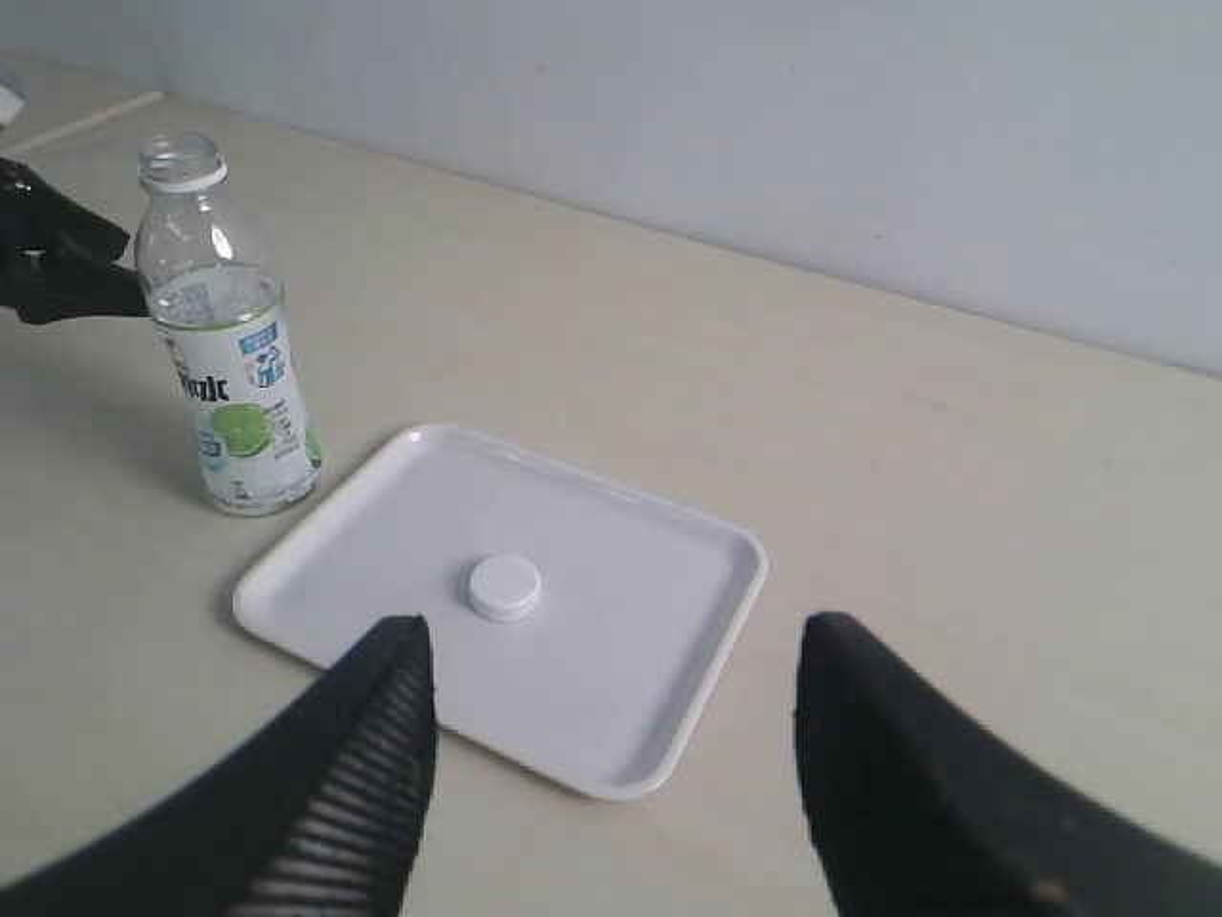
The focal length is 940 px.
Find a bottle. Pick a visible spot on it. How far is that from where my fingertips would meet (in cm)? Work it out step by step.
Where the fingertips would meet: at (621, 686), depth ≈ 12.0 cm
Bottle: at (226, 344), depth ≈ 48.8 cm
Forward = object depth − fingertip depth = 48.8 − 12.0 = 36.8 cm
Right of the fingertips ≈ -19.9 cm
Down from the fingertips ≈ -7.4 cm
Straight-line distance = √(forward² + right² + down²) = √(36.8² + (-19.9)² + (-7.4)²) = 42.5 cm
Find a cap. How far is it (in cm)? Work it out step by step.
Location: (506, 587)
Edge pixels: (466, 588), (543, 588)
Apparent size = 543 − 466 = 77 px
True size ≈ 4.3 cm
Depth = focal length × true size / apparent size = 940 × 4.3 / 77 = 52.5 cm
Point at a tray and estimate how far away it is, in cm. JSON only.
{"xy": [650, 669], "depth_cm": 50.7}
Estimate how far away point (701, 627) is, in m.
0.531
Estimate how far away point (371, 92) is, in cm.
98.8
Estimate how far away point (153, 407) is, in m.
0.658
